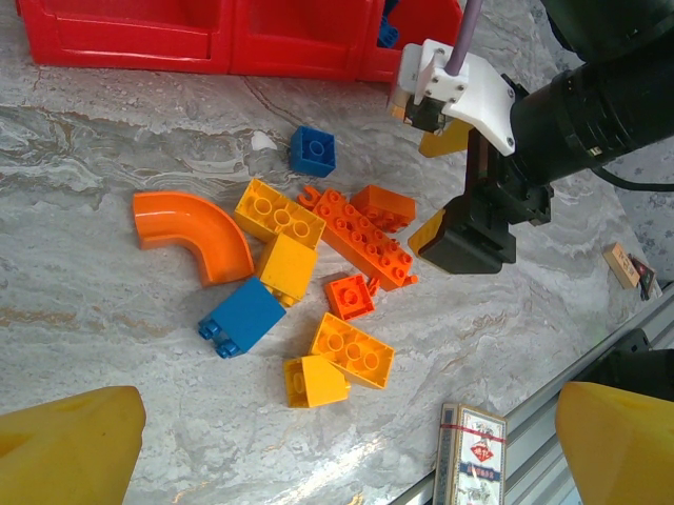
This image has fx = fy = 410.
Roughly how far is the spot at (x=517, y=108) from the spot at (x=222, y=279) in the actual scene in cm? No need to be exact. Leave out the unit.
21
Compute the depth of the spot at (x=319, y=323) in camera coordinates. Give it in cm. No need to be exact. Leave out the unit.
31
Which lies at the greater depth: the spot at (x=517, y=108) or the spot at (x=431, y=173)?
spot at (x=431, y=173)
